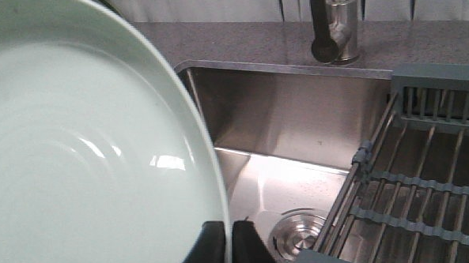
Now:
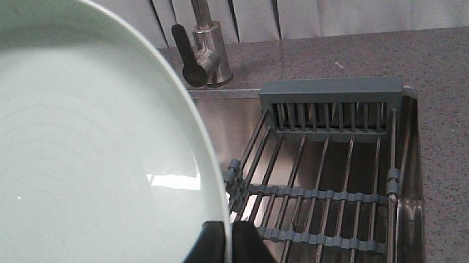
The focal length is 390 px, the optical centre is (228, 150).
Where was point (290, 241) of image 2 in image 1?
[420, 233]
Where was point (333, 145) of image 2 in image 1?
[468, 139]
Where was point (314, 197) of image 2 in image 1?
[447, 192]
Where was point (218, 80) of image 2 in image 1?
[344, 57]
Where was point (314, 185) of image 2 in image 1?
[446, 178]
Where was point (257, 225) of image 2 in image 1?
[379, 212]
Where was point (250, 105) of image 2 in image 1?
[376, 87]
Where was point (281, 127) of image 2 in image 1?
[409, 114]
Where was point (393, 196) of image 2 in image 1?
out of view
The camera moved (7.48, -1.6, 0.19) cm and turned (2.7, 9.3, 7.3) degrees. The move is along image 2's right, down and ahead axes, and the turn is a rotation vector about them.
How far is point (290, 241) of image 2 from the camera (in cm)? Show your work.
In image 1: (420, 233)
Lens distortion: small
Without the rotation = (420, 233) rotated by (-2.7, -9.3, -7.3) degrees = (357, 226)
Parallax in x = 357 - 290 = 67 px
Pixels from centre = 357 - 228 = 129 px
Depth = (focal length * move right - pixels from centre * move ahead) / parallax = (390 * 7.48 - 129 * 0.19) / 67 = (2917.2 - 24.51) / 67 = 2892.69 / 67 = 43.2 cm
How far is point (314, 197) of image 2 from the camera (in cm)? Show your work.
In image 1: (447, 192)
Lens distortion: small
Without the rotation = (447, 192) rotated by (-2.7, -9.3, -7.3) degrees = (375, 184)
Parallax in x = 375 - 314 = 61 px
Pixels from centre = 375 - 228 = 147 px
Depth = (focal length * move right - pixels from centre * move ahead) / parallax = (390 * 7.48 - 147 * 0.19) / 61 = (2917.2 - 27.93) / 61 = 2889.27 / 61 = 47.4 cm
